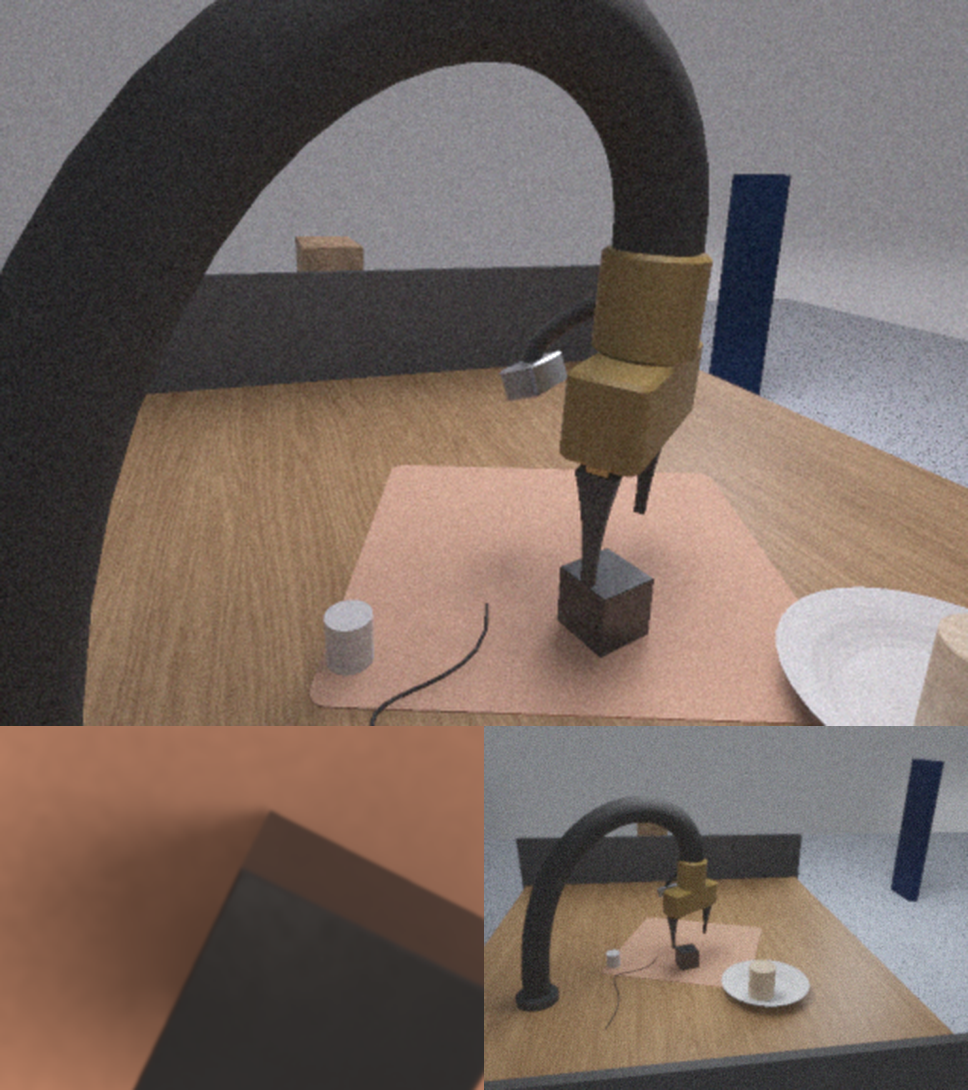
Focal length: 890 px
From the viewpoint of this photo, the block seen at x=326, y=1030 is 0.136 metres away.
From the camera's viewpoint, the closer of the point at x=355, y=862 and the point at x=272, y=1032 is the point at x=272, y=1032.
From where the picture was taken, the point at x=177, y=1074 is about 0.141 metres away.
